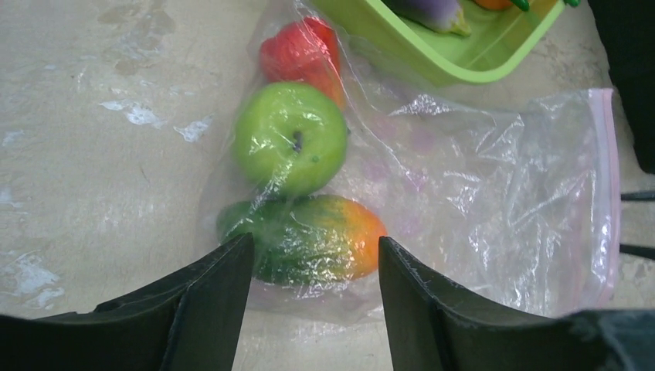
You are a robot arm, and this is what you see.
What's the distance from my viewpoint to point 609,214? ~24.0 centimeters
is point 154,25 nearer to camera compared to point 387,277 no
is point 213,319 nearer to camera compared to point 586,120 yes
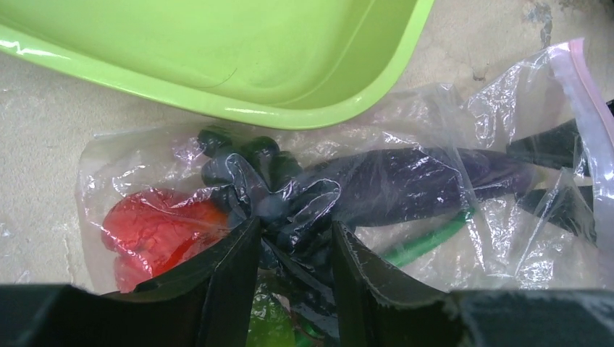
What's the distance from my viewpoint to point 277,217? ~15.7 centimeters
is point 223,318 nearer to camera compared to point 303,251 yes
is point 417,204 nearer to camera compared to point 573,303 no
